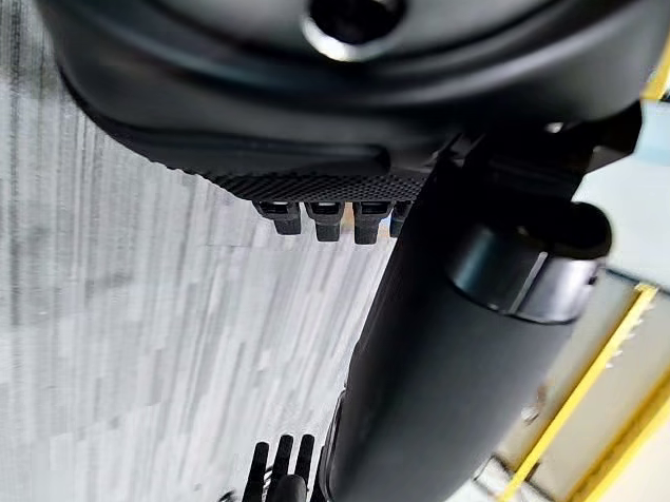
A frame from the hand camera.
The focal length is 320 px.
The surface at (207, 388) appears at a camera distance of 92 centimetres.
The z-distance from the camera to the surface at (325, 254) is 105 centimetres.
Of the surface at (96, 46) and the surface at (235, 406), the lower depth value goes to the surface at (96, 46).
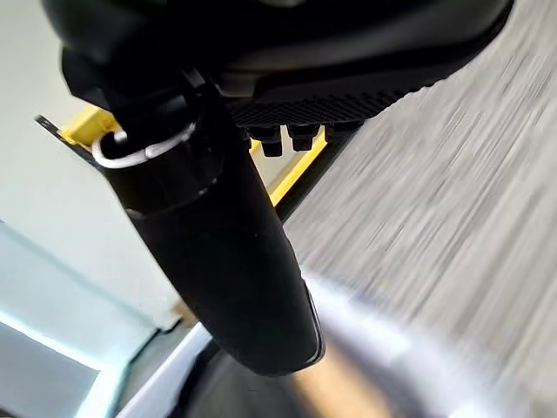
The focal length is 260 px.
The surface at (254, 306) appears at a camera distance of 8 centimetres.
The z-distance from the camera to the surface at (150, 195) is 6 centimetres.
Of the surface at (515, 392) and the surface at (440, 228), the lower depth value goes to the surface at (515, 392).
